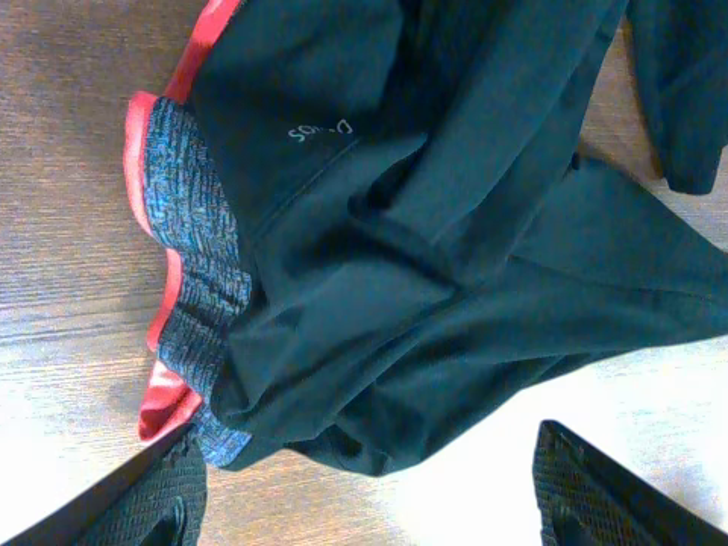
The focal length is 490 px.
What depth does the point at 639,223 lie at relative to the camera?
0.995ft

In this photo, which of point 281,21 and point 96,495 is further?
point 281,21

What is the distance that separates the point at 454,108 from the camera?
21.6cm

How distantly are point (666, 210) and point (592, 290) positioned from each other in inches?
2.73

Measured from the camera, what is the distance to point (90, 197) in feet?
0.77

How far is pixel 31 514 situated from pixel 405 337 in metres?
0.23

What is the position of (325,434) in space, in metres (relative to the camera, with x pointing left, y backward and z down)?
(0.022, -0.276, 0.091)

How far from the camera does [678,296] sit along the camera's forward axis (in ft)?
1.08

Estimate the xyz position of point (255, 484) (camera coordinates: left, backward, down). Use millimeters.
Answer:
(69, -313, 134)

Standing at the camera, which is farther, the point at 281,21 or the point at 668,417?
the point at 668,417

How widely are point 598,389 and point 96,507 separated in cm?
37.4

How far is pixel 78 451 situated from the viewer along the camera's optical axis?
0.898 feet

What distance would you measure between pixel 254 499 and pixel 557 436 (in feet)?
0.92

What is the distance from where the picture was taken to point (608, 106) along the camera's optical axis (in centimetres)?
29.0

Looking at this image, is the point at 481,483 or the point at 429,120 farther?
the point at 481,483

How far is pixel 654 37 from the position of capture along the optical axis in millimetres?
279

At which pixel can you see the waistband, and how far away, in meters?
[190, 260], 0.234 meters

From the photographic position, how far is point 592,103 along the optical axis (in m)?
0.29
